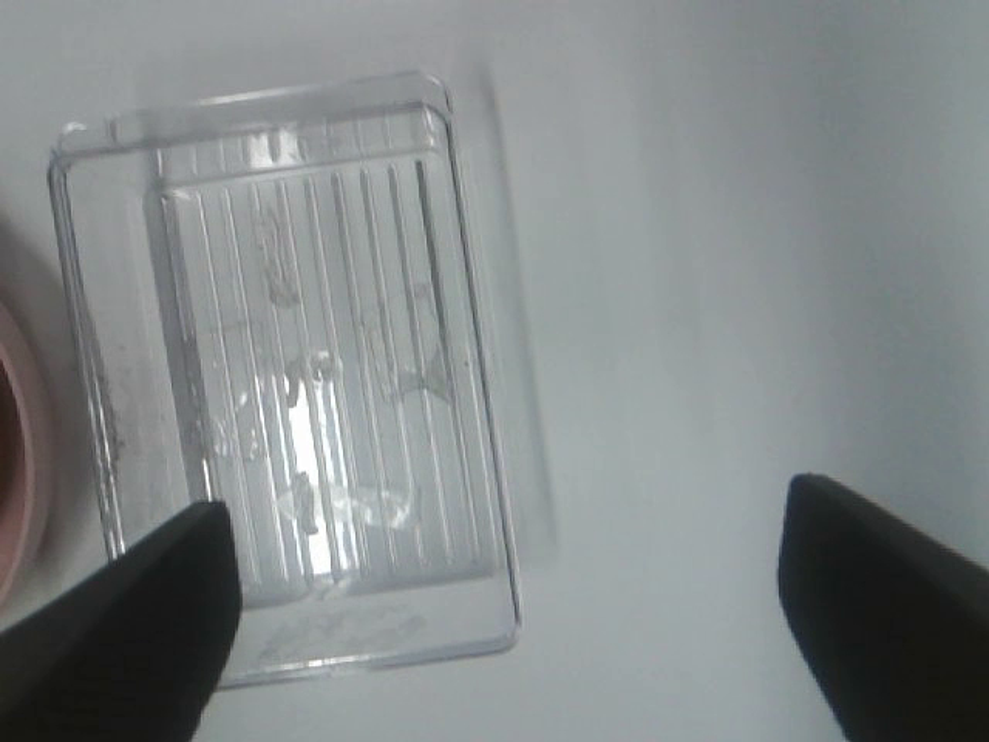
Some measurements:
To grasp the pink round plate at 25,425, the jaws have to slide left.
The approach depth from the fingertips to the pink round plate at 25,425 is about 0.152 metres.
